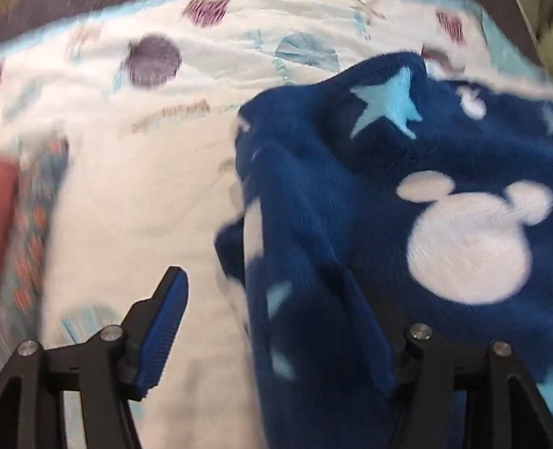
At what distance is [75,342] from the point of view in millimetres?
160

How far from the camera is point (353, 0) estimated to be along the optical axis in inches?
17.93

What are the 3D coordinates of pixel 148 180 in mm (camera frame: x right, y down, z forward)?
(-103, -35, 228)

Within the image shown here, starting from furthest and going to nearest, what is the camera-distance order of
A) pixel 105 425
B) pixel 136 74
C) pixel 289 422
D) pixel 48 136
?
pixel 136 74
pixel 48 136
pixel 289 422
pixel 105 425

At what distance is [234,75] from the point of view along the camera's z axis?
40.3 centimetres

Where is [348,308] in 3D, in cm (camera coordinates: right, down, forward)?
(2.6, 3.1, 10.7)

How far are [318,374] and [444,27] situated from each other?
2.403 ft

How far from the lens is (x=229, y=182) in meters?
0.211

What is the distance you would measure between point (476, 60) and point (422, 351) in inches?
28.57

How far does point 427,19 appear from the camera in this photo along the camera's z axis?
19.33 inches

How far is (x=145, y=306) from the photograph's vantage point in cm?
8.8

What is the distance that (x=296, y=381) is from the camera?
9.8 cm

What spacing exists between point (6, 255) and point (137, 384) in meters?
0.235

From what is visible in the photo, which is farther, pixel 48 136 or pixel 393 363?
pixel 48 136

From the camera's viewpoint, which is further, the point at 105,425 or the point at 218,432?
the point at 218,432

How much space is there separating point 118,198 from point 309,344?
192 mm

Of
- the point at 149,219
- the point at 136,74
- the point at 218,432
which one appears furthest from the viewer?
the point at 136,74

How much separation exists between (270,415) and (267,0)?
0.573m

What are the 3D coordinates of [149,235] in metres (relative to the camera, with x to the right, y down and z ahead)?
(-0.086, 0.008, 0.193)

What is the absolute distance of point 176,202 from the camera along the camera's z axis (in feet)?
0.678

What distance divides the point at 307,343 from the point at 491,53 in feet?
2.665

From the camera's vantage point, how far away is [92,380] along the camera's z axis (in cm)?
5.5

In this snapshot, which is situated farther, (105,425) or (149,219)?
(149,219)
